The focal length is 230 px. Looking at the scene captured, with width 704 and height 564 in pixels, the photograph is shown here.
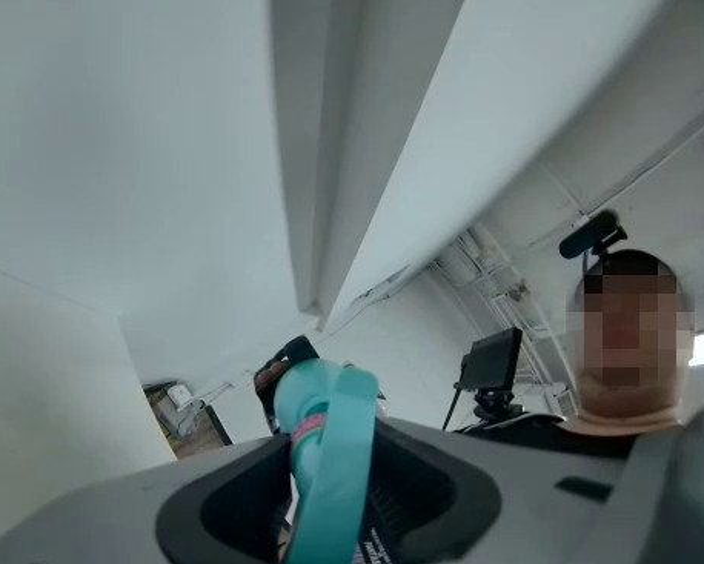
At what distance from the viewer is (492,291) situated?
230.0 cm

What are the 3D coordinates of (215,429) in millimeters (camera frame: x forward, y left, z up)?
(1780, 1325, -1460)

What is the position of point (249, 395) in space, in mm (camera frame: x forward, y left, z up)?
(1977, 995, -1123)

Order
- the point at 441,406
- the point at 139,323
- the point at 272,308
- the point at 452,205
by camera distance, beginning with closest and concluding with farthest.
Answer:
the point at 139,323 → the point at 452,205 → the point at 272,308 → the point at 441,406

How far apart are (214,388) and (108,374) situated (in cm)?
205.3

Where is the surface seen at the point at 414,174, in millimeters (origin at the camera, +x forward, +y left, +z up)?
(488, -138, 235)

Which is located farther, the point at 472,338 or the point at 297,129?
the point at 472,338

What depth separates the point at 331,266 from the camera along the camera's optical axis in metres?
1.014

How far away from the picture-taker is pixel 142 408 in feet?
1.196

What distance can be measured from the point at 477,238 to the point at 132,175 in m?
2.465

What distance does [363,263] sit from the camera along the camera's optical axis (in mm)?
890

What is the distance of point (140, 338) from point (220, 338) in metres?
0.513

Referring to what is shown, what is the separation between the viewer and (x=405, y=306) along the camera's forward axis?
269.8 centimetres

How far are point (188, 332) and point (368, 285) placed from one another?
3.420 feet

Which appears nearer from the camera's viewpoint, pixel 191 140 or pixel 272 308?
pixel 191 140

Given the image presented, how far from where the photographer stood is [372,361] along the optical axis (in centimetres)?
237.2

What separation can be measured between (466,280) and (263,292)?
2.333 meters

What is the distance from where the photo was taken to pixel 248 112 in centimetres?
30.8

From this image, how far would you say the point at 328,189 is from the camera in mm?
633

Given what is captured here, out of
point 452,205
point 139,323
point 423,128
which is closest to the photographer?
point 423,128

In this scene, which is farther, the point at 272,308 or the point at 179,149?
the point at 272,308

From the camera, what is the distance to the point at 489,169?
827 millimetres

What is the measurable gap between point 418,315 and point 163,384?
254.5cm
